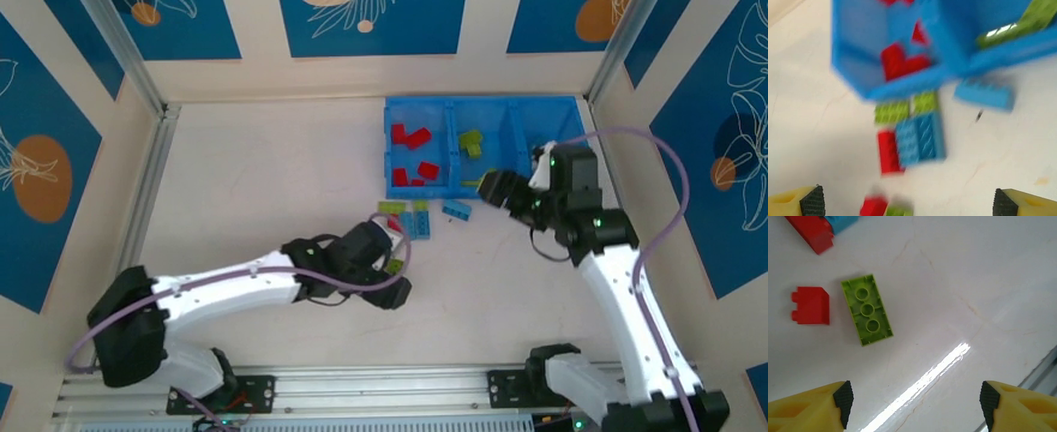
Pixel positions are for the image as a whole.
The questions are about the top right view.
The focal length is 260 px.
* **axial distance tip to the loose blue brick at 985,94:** 0.200 meters
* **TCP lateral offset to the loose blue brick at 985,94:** right by 0.087 meters
